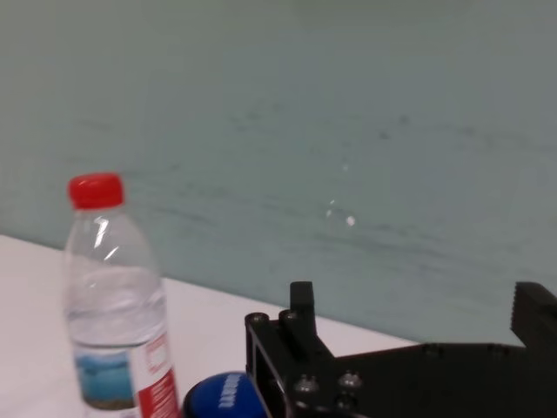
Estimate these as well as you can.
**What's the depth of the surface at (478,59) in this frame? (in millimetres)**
455 mm

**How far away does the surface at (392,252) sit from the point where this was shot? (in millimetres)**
549 mm

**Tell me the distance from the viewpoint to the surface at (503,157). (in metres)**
0.466 m

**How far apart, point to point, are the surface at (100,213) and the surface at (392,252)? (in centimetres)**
32.0 cm

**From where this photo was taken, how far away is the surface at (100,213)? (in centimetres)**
32.5 cm

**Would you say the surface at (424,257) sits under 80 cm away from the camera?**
Yes

